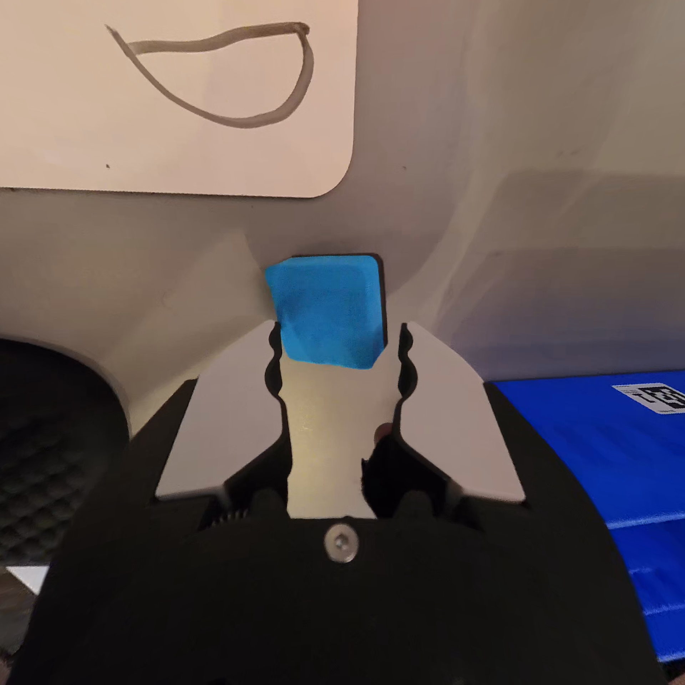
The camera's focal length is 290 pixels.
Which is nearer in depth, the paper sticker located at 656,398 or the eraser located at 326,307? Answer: The eraser
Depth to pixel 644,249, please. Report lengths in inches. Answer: 6.6 in
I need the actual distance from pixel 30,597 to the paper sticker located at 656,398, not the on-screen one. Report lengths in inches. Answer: 23.6 in
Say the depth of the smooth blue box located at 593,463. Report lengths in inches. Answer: 5.1 in
